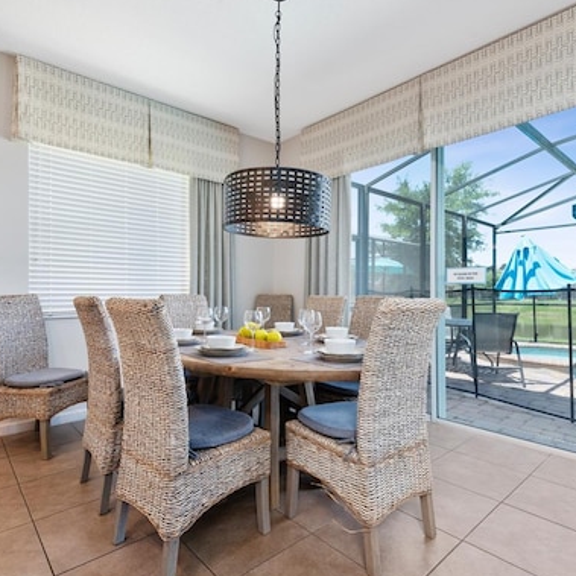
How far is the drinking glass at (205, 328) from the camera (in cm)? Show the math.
Endpoints: (205, 307), (203, 344)
Real size ≈ 26.2 cm
Size in pixels = √((205 - 203)² + (344 - 307)²) = 37 px
Focal length ≈ 380 px
Depth = focal length · real size / size in pixels = 380 · 26.2 / 37 = 269.1 cm
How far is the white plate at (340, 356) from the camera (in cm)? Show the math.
Endpoints: (317, 356), (363, 358)
Real size ≈ 21.5 cm
Size in pixels = √((363 - 317)² + (358 - 356)²) = 46 px
Depth = focal length · real size / size in pixels = 380 · 21.5 / 46 = 177.6 cm
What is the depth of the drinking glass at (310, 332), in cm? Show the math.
Endpoints: (311, 309), (307, 355)
Real size ≈ 26.3 cm
Size in pixels = √((311 - 307)² + (355 - 309)²) = 46 px
Depth = focal length · real size / size in pixels = 380 · 26.3 / 46 = 217.3 cm
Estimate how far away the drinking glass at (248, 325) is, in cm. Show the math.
Endpoints: (249, 310), (251, 346)
Real size ≈ 22.9 cm
Size in pixels = √((251 - 249)² + (346 - 310)²) = 36 px
Depth = focal length · real size / size in pixels = 380 · 22.9 / 36 = 241.7 cm
